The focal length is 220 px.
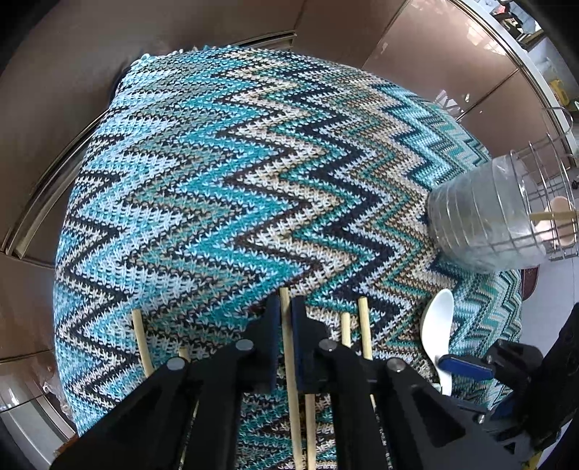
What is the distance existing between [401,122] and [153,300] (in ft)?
0.863

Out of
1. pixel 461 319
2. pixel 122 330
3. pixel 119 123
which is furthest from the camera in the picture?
pixel 461 319

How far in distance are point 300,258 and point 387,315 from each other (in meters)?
0.073

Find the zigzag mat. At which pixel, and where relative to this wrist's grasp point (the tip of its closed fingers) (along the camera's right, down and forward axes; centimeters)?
(217, 181), offset (-4.2, -7.3, -0.3)

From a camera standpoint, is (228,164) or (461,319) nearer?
(228,164)

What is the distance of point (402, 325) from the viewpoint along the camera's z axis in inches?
5.37

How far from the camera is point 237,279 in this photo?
0.119 meters

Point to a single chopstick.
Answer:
(290, 347)

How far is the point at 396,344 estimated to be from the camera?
0.434 feet

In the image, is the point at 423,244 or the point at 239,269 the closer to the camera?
the point at 239,269

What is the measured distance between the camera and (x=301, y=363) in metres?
0.075

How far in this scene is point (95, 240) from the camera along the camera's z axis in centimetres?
10.0

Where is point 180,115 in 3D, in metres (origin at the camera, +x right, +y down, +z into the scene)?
(-0.079, -0.095, 0.131)

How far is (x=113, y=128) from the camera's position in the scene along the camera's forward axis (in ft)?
0.382

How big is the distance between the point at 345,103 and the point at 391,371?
0.204 m

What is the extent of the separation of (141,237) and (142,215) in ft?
0.046

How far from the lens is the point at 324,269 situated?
0.431ft

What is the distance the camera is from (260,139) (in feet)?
0.462

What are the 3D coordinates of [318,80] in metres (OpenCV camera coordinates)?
(0.031, -0.158, 0.170)
